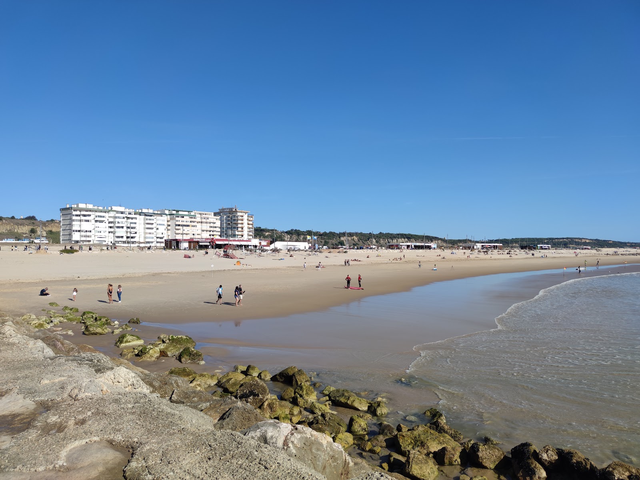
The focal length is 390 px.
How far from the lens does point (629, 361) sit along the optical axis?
11.4 meters

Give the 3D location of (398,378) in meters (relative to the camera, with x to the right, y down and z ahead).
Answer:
(2.03, 3.58, 10.12)

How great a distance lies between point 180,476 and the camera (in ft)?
13.6

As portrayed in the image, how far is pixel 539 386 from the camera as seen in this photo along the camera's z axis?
9508 millimetres

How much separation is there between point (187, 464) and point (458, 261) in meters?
78.3

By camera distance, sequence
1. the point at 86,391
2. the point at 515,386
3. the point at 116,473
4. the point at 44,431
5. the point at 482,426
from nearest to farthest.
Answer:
the point at 116,473 → the point at 44,431 → the point at 86,391 → the point at 482,426 → the point at 515,386

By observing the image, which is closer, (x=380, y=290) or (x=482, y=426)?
(x=482, y=426)

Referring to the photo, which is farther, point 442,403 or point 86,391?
point 442,403

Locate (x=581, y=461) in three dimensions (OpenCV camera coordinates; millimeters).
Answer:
(3824, 3244, 5727)

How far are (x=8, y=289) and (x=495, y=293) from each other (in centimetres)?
3297

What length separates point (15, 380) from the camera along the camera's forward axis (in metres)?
7.11

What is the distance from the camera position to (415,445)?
6445mm

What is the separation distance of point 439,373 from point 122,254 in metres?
58.1

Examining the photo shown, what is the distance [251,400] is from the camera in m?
7.51

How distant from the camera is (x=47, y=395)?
6320mm

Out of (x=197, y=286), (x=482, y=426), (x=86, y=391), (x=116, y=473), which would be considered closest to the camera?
(x=116, y=473)

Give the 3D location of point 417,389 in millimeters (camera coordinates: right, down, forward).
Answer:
(2323, 3568, 9359)

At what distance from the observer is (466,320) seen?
17.9m

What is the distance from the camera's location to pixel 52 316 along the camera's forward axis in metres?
16.7

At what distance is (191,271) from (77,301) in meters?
17.2

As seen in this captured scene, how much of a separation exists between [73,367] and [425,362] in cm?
888

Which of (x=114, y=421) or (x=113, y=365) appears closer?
(x=114, y=421)

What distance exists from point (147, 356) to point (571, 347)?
1331 centimetres
